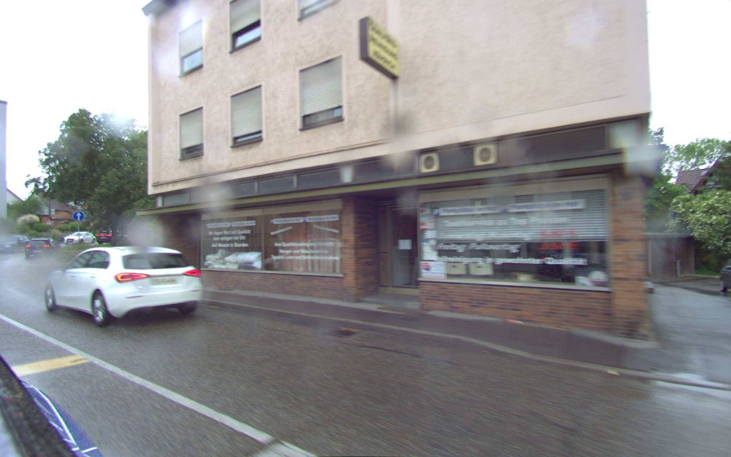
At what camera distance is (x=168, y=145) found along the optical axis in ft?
42.4

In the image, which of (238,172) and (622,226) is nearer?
(622,226)

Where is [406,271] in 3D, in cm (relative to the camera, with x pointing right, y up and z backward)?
(123, -112, -994)

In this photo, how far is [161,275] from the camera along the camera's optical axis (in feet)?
20.6

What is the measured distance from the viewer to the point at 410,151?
294 inches

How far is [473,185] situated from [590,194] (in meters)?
1.88

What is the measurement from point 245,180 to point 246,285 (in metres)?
2.84

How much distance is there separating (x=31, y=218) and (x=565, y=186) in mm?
76691

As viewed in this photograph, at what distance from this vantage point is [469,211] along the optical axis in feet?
23.4

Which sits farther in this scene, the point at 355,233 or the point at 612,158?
the point at 355,233

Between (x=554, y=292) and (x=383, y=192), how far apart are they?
393 centimetres

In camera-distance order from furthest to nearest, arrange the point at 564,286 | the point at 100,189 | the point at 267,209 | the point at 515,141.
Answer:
the point at 100,189 > the point at 267,209 > the point at 515,141 > the point at 564,286

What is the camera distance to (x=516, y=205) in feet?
21.7

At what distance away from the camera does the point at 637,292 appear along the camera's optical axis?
546 cm

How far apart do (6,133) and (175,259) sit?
198 feet

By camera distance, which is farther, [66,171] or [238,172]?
[66,171]

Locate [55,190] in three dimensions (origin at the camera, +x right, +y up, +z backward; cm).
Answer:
(-2615, 305, -3258)

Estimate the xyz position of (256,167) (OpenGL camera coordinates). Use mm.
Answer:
(-2705, 1523, -9938)

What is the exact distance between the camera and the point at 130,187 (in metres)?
29.8

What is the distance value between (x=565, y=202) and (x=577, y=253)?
1.07 m

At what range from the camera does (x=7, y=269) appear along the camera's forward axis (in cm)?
2140

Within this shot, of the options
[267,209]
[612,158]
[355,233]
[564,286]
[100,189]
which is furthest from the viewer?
[100,189]

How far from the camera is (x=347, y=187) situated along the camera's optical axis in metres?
7.94
